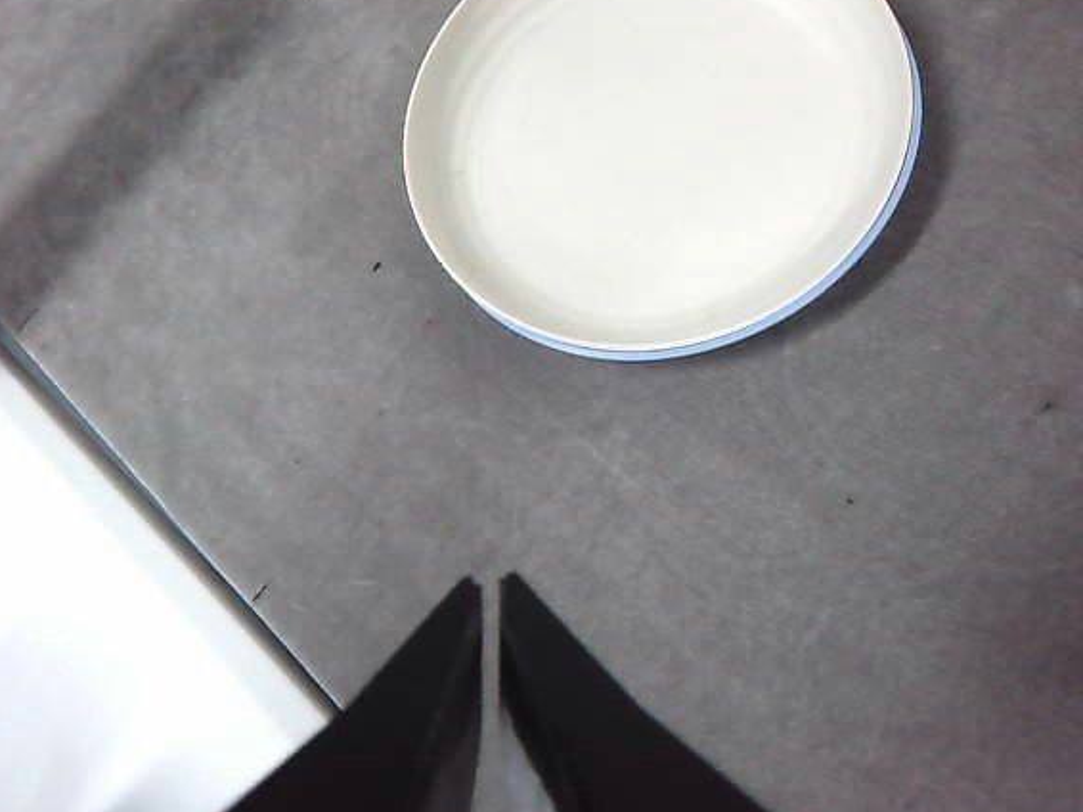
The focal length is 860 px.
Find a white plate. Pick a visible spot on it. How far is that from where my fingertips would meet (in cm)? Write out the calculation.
Where the fingertips would meet: pixel (492, 604), depth ≈ 12.3 cm
White plate: pixel (659, 136), depth ≈ 37.6 cm
Forward = object depth − fingertip depth = 37.6 − 12.3 = 25.3 cm
Right of the fingertips ≈ 7.4 cm
Down from the fingertips ≈ -14.3 cm
Total distance = √(forward² + right² + down²) = √(25.3² + 7.4² + (-14.3)²) = 30.0 cm
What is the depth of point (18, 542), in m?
0.423
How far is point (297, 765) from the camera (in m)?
0.077
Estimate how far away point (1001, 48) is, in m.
0.341
